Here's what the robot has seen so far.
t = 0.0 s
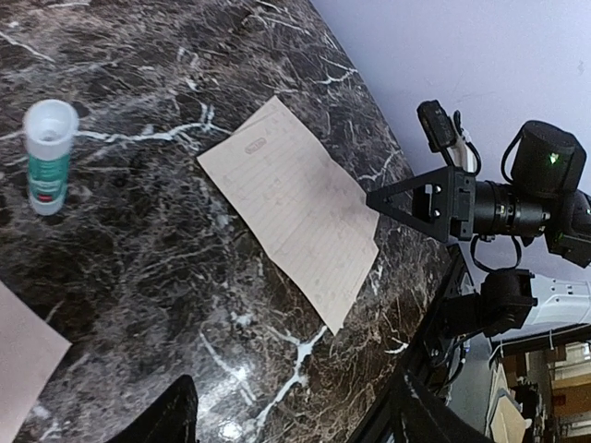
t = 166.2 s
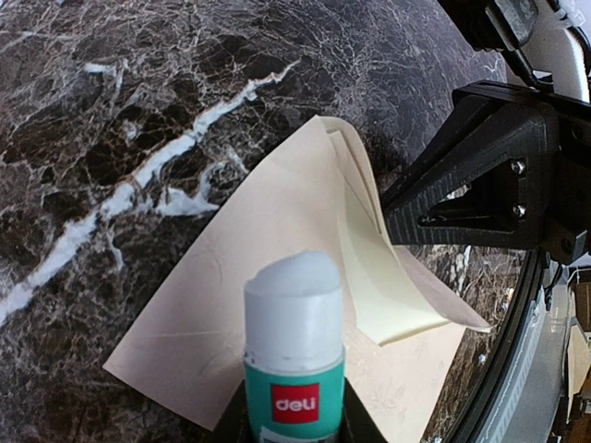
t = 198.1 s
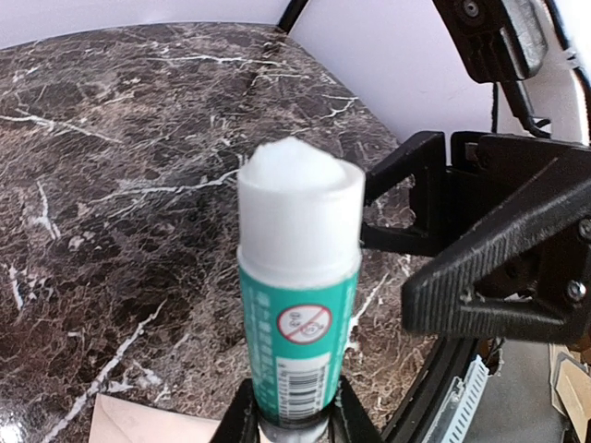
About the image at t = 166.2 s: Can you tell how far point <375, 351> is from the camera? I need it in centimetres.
Point <375, 351> has a depth from the camera of 13.0 cm.

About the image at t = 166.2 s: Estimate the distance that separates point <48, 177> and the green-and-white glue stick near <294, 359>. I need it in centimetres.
The distance of point <48, 177> from the green-and-white glue stick near <294, 359> is about 8.1 cm.

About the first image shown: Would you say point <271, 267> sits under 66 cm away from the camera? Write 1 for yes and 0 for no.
1

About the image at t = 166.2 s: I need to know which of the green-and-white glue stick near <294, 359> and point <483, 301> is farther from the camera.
Given the green-and-white glue stick near <294, 359> and point <483, 301>, the farther one from the lens is point <483, 301>.

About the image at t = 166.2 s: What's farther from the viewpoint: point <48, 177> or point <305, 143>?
From the camera's viewpoint, the farther of point <48, 177> and point <305, 143> is point <305, 143>.

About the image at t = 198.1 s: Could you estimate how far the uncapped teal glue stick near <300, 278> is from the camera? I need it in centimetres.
The camera's distance to the uncapped teal glue stick near <300, 278> comes out to 5.0 cm.

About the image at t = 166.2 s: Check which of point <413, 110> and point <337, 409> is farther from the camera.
Between point <337, 409> and point <413, 110>, the one that lies farther from the camera is point <413, 110>.

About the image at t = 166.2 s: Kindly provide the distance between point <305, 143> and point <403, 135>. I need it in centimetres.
Point <403, 135> lies at a distance from point <305, 143> of about 7.7 cm.

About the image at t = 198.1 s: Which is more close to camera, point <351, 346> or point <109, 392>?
Comparing point <351, 346> with point <109, 392>, the nearer to the camera is point <109, 392>.

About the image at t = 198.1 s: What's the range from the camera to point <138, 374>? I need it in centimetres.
Measured from the camera, point <138, 374> is 21.2 cm away.

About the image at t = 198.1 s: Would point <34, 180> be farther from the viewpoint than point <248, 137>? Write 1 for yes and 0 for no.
0

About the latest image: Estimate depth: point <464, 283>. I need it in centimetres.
The z-distance from the camera to point <464, 283> is 6.9 cm.

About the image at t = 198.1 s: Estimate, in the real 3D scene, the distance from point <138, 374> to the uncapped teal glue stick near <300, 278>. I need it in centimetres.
In the real scene, point <138, 374> and the uncapped teal glue stick near <300, 278> are separated by 23.0 cm, point to point.

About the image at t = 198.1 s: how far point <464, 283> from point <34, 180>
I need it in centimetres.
distance from point <464, 283> to point <34, 180> is roughly 34.8 cm

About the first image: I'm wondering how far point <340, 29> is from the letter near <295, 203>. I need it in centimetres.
In the real scene, the letter near <295, 203> and point <340, 29> are separated by 51.4 cm, point to point.

